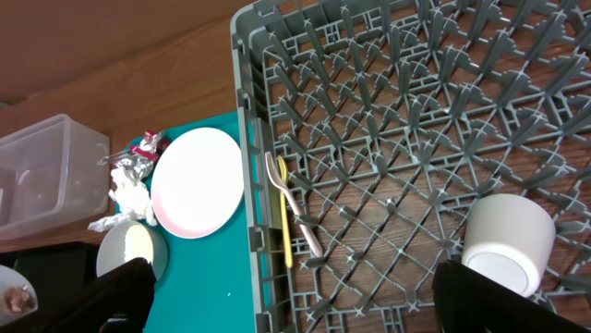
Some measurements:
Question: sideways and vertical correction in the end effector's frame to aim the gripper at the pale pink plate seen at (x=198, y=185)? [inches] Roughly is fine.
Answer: 6 inches left, then 7 inches down

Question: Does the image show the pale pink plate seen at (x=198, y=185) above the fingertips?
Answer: Yes

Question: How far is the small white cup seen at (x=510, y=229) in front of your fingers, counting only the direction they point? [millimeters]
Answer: 145 millimeters

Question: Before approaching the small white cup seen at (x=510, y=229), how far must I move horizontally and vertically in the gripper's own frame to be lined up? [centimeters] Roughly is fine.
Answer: 19 centimeters right, then 9 centimeters down

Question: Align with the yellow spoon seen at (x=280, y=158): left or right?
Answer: Left

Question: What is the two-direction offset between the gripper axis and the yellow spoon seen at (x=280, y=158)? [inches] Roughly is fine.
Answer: 1 inch left, then 4 inches down

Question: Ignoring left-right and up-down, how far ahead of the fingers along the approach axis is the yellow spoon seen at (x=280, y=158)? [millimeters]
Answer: 335 millimeters

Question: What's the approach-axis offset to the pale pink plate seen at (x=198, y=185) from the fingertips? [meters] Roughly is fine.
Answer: 0.38 meters

